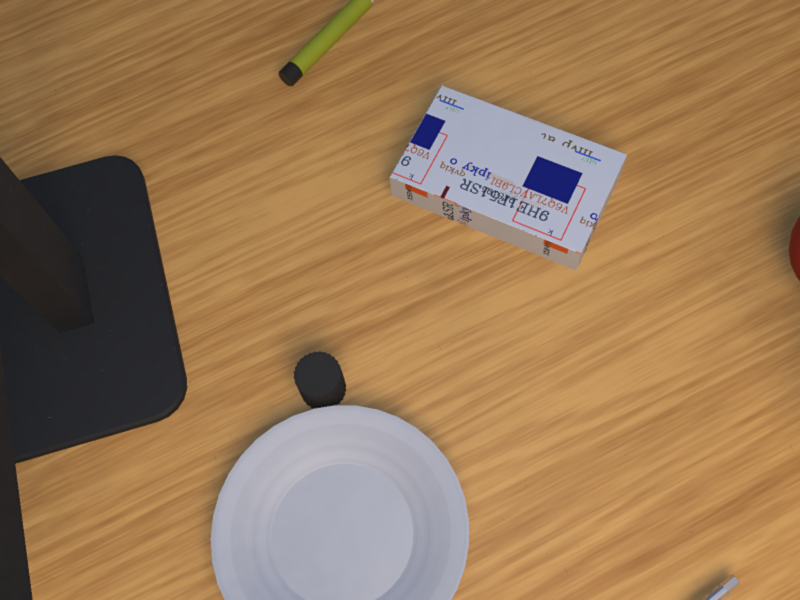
Could you check if the plate @ x=340, y=513 is closer to the camera than 100 centimeters? Return JSON.
Answer: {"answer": true}
How much farther into the scene does the point at x=643, y=125 lie than the point at x=325, y=488? In cm, please. Return JSON.
Answer: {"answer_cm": 10.2}
please estimate depth for the cap @ x=320, y=380
In cm, please. Return JSON.
Answer: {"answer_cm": 62.9}
From this vantage point, how far off is the point at x=441, y=588? In cm, please. Return JSON.
Answer: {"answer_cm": 58.7}
How far back from the lens is the box @ x=508, y=176? In cm, please. Return JSON.
Answer: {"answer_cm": 68.6}
What's the depth of the point at x=105, y=293 in this frame? In cm, please. Return JSON.
Answer: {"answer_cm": 68.8}
